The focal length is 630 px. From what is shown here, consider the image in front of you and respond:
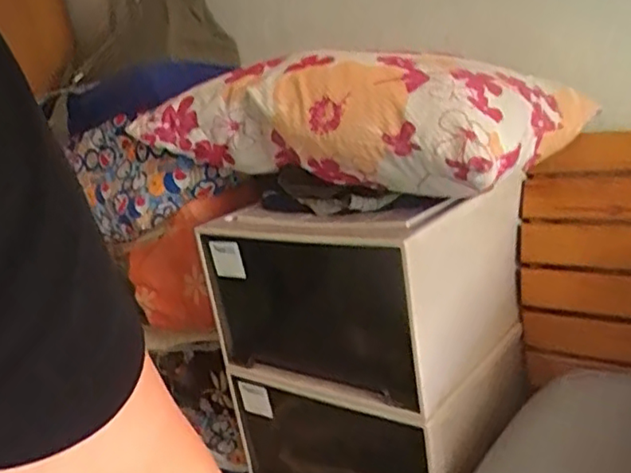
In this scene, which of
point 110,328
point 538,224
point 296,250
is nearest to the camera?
point 110,328

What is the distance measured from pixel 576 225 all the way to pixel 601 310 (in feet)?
0.51

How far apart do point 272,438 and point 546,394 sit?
0.52m

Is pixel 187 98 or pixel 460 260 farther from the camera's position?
pixel 460 260

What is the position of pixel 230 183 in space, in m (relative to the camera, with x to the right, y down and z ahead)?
(-0.182, -0.114, 1.348)

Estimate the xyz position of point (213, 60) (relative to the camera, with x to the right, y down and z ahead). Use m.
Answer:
(-0.218, -0.378, 1.347)

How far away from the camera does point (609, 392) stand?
107.3 centimetres

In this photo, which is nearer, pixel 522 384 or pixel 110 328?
pixel 110 328

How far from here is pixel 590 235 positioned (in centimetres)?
110.9

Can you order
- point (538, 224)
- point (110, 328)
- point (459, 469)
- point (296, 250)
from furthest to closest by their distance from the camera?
point (459, 469) → point (538, 224) → point (296, 250) → point (110, 328)

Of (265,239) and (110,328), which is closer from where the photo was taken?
(110,328)

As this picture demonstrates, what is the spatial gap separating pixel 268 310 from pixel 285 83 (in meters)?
0.38

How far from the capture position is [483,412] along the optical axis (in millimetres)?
1307

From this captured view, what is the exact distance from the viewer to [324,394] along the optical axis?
1.03m

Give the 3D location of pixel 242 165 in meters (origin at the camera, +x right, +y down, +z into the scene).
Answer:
(-0.128, -0.125, 1.105)

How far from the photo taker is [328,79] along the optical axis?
909 mm

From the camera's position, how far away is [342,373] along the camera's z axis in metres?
1.00

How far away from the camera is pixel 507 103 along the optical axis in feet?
2.78

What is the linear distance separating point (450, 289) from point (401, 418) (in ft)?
1.40

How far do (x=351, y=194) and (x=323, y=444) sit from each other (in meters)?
0.44

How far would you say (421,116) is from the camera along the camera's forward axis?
789 millimetres

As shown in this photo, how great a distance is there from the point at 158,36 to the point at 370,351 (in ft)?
2.93

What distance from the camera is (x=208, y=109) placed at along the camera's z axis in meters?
1.04
